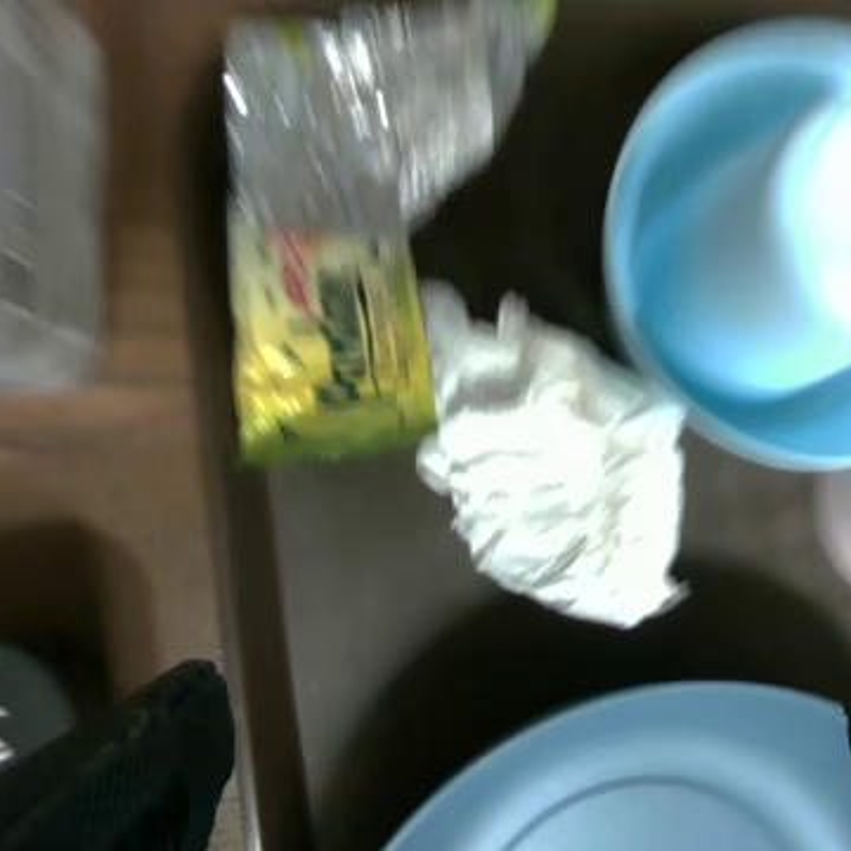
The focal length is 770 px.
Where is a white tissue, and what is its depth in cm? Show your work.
Position in the image: (554, 452)
Edges: (551, 327), (551, 606)
Apparent span = 606 - 327 = 279 px
Physical span ~ 8.2 cm
Distance from the camera = focal length * physical span / apparent span = 770 * 8.2 / 279 = 22.6 cm
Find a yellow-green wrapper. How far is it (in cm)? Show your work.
Position in the image: (332, 346)
Edges: (323, 231), (338, 458)
Apparent span = sqrt((338 - 323)**2 + (458 - 231)**2) = 227 px
Physical span ~ 6.6 cm
Distance from the camera = focal length * physical span / apparent span = 770 * 6.6 / 227 = 22.4 cm
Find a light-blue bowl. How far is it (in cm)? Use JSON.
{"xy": [748, 83], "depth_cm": 21.7}
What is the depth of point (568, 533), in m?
0.220
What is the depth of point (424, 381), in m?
0.221
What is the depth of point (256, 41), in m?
0.218
